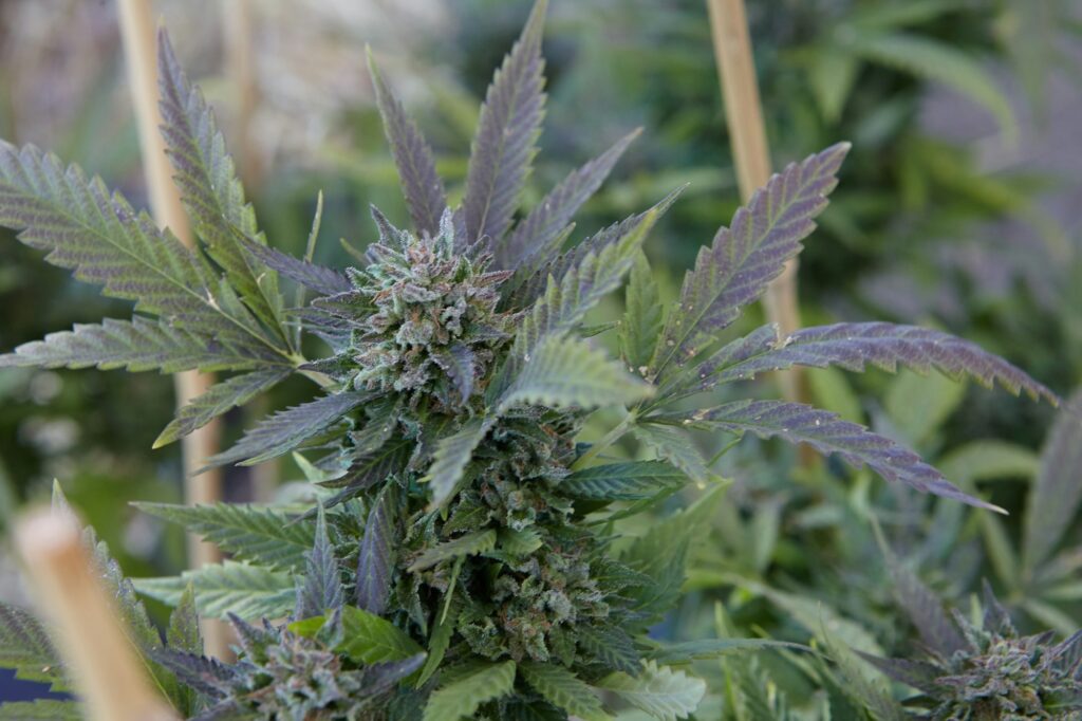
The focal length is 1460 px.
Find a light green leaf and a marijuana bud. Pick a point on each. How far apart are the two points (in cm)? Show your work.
Light green leaf: at (243, 532), depth: about 47.2 cm
Marijuana bud: at (426, 318), depth: about 43.1 cm
Difference in the image plane: about 9.2 cm
Depth difference = 47.2 - 43.1 = 4.1 cm
Distance = sqrt(difference in the image plane^2 + depth difference^2) = sqrt(9.2^2 + 4.1^2) = 10.1 cm
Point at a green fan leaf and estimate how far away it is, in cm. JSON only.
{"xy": [212, 188], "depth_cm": 46.4}
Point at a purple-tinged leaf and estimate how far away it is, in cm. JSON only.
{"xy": [876, 355], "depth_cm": 43.2}
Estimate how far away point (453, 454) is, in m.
0.395
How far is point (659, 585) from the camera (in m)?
0.509
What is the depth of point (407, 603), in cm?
45.3
